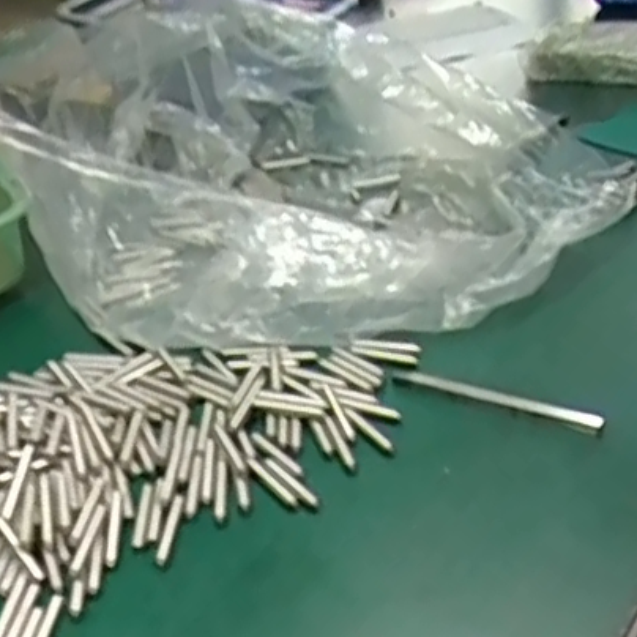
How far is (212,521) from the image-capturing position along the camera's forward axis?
0.504 m

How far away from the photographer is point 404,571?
18.00 inches

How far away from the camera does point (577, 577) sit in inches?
17.69

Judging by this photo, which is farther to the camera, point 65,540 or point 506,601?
point 65,540

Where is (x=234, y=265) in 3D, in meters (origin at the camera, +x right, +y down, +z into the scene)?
(-0.060, -0.037, 0.625)

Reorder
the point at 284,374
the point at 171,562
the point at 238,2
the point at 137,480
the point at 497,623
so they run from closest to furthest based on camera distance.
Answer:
the point at 497,623, the point at 171,562, the point at 137,480, the point at 284,374, the point at 238,2

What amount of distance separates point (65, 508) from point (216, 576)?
0.339 ft

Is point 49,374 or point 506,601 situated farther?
point 49,374

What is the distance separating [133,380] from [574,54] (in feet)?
2.379

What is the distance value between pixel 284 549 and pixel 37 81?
60.6 centimetres

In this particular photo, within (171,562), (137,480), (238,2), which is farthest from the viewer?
(238,2)

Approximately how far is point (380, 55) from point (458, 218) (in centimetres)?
19.2

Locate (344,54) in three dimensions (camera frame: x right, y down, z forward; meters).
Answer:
(0.025, -0.253, 0.852)

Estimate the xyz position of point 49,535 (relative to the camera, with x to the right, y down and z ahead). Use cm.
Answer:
(-15.0, 12.1, 49.1)

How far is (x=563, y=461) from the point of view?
514 mm

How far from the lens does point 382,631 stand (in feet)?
1.381

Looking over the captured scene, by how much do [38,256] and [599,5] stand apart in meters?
1.007

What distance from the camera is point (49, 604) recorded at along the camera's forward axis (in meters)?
0.458

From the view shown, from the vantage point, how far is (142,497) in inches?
20.43

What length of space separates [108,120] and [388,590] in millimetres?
548

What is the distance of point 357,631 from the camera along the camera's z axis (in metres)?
0.418

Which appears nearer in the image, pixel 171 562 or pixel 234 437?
pixel 171 562

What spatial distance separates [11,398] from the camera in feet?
1.974
